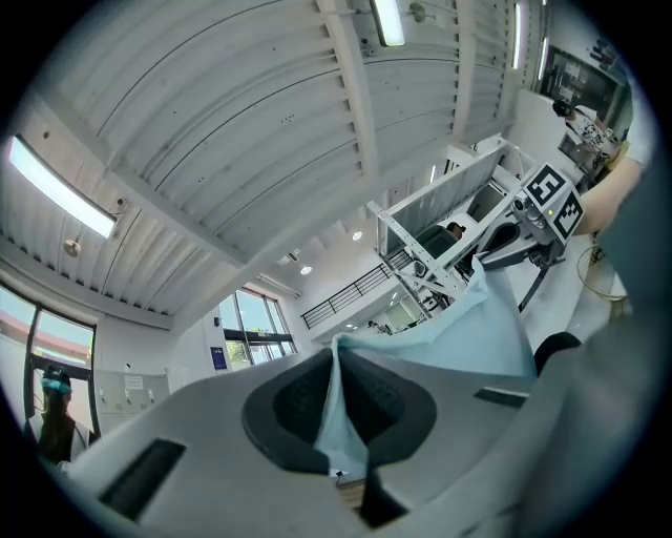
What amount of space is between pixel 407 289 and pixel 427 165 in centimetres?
186.4

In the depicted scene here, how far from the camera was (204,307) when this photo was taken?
1814mm

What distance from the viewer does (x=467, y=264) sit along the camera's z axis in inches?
60.89

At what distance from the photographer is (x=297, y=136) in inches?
45.60

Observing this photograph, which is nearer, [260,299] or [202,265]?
[202,265]

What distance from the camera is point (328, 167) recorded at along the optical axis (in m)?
1.558

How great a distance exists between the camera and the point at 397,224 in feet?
2.843

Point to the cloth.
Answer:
(338, 414)

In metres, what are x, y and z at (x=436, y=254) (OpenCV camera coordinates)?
(0.653, -0.068, 0.914)

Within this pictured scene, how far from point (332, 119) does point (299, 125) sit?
319 mm

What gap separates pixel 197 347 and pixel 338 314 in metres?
5.341

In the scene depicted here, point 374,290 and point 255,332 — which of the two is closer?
point 255,332

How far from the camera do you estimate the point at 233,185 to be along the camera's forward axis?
1.215m

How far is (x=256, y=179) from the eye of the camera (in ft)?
4.234

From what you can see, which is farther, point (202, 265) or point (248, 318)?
point (248, 318)

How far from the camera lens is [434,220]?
1418 millimetres

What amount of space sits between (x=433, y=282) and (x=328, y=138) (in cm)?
155.0

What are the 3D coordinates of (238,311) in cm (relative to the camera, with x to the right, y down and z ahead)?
(-276.9, 134.3, 410.2)
